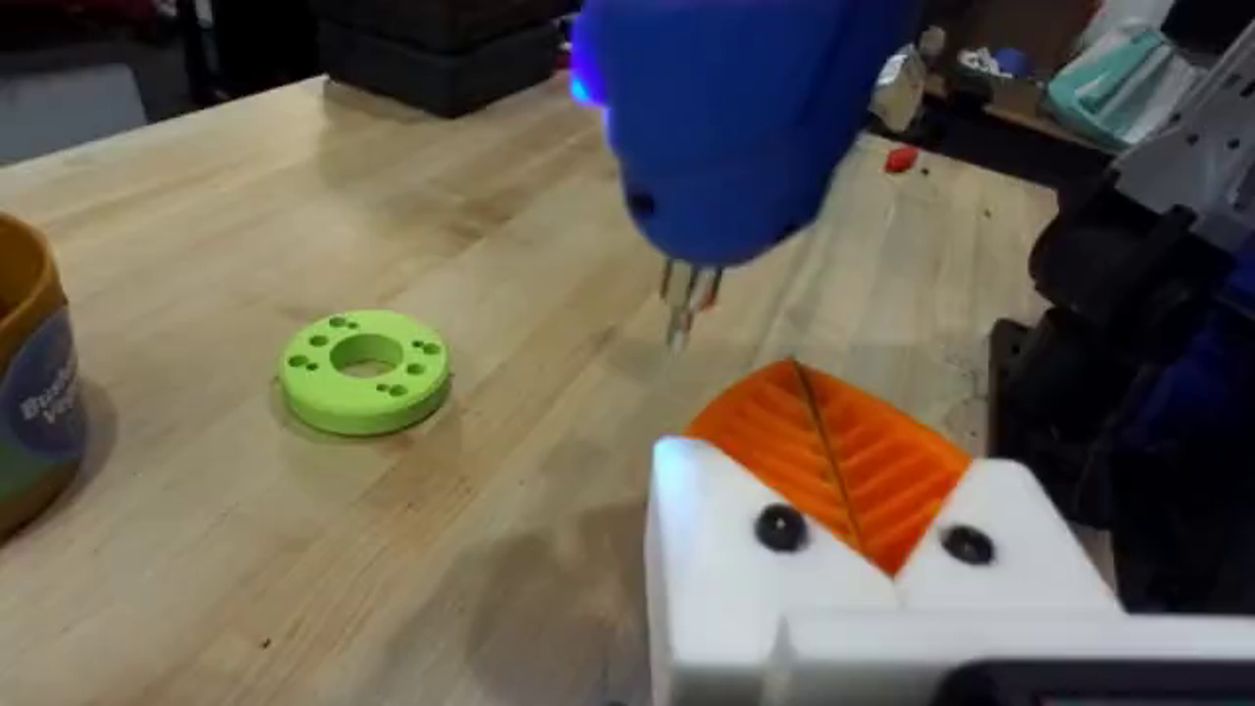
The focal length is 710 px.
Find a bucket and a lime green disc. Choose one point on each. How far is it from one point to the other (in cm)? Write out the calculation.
Bucket: at (42, 403), depth ≈ 28.1 cm
Lime green disc: at (363, 365), depth ≈ 41.0 cm
Offset in the image plane ≈ 8.1 cm
Depth offset = 41.0 - 28.1 = 12.9 cm
Straight-line distance = √(offset in the image plane² + depth offset²) = √(8.1² + 12.9²) = 15.2 cm
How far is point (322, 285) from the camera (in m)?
0.470
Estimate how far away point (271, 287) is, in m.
0.459
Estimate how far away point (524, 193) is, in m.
0.621
